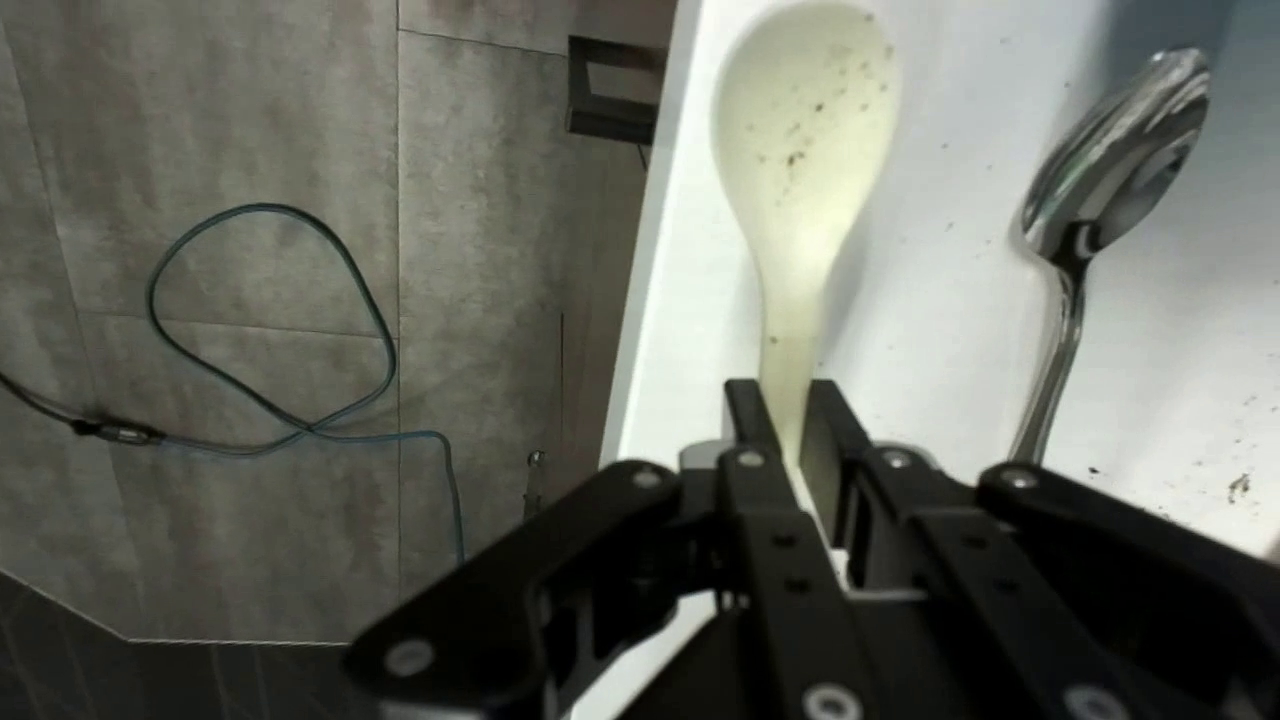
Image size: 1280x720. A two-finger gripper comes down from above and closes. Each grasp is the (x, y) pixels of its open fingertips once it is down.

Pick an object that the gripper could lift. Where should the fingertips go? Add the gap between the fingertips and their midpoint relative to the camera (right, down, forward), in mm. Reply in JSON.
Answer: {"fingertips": [[960, 199], [1186, 203]], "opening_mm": 69, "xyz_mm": [122, -46, 208]}

